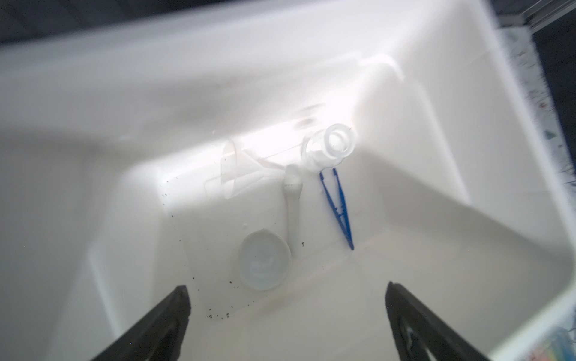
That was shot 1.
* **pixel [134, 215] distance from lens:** 18.4 centimetres
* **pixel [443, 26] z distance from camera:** 16.1 centimetres
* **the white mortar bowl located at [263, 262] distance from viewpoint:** 25.9 centimetres
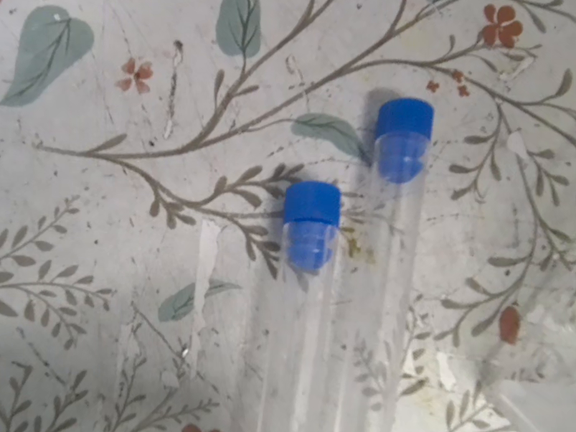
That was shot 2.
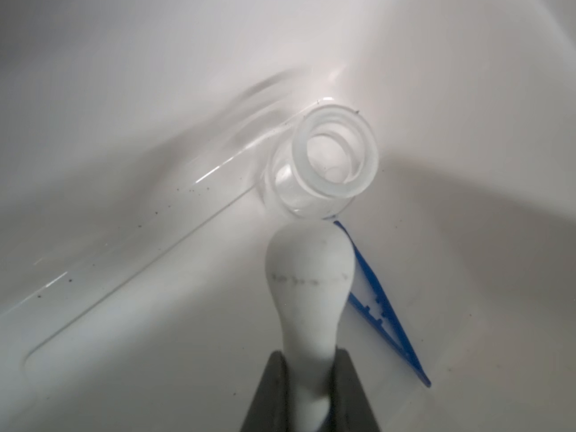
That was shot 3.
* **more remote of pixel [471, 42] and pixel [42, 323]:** pixel [42, 323]
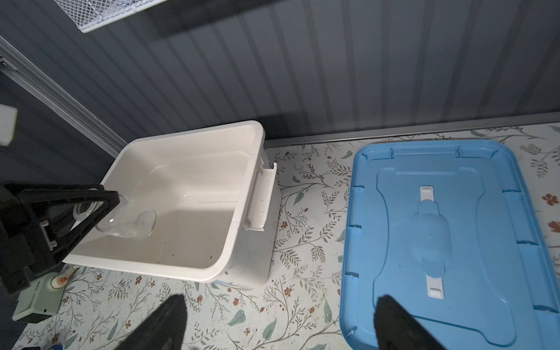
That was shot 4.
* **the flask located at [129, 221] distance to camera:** 29.9 centimetres
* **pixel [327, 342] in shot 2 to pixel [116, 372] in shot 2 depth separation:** 2.1 centimetres
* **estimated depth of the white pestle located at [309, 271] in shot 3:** 7.8 centimetres
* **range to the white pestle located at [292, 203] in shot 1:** 27.3 centimetres
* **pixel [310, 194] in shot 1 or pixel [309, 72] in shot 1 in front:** pixel [309, 72] in shot 1
